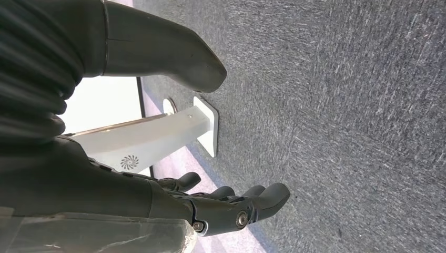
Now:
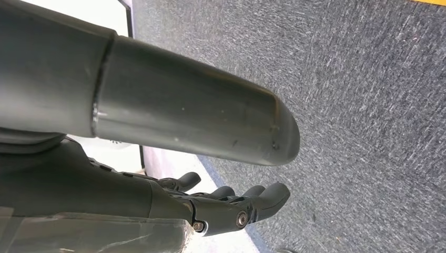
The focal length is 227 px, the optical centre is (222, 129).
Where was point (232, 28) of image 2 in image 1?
[235, 47]
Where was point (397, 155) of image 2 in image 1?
[425, 157]
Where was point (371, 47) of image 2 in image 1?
[380, 49]
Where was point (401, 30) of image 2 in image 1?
[409, 29]
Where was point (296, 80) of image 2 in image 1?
[305, 90]
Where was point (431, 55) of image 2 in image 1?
[445, 50]
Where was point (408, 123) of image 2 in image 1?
[432, 122]
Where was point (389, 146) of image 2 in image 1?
[414, 149]
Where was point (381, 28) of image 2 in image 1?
[388, 29]
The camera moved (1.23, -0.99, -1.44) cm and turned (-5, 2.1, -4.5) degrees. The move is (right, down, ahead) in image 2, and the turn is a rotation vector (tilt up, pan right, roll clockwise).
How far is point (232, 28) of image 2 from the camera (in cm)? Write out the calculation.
In image 1: (235, 47)
Lens distortion: small
With the camera's turn undone = (235, 47) rotated by (5, -2.1, 4.5) degrees = (234, 25)
Shift in y = 25 - 28 = -3 px, too small to triangulate
Depth ~ 115.6 cm
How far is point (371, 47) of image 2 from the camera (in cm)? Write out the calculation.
In image 1: (380, 49)
Lens distortion: small
With the camera's turn undone = (380, 49) rotated by (5, -2.1, 4.5) degrees = (379, 41)
Shift in x = 379 - 371 = 8 px, too small to triangulate
Depth ~ 60.9 cm
